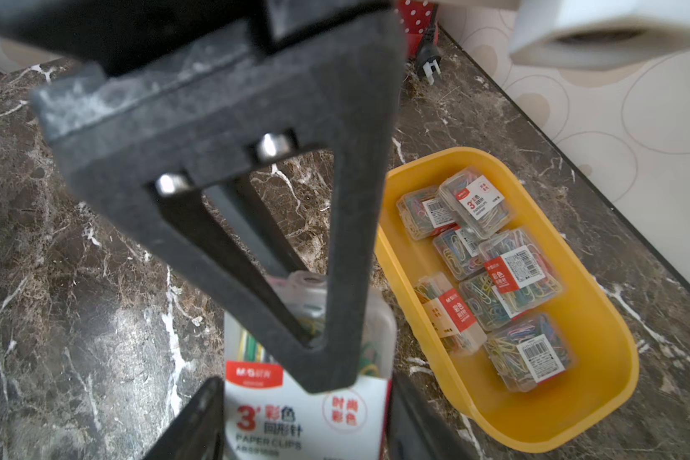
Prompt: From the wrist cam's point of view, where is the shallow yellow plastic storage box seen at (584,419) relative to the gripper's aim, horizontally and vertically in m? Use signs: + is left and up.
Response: (-0.21, -0.13)

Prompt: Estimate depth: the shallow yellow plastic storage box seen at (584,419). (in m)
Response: 0.21

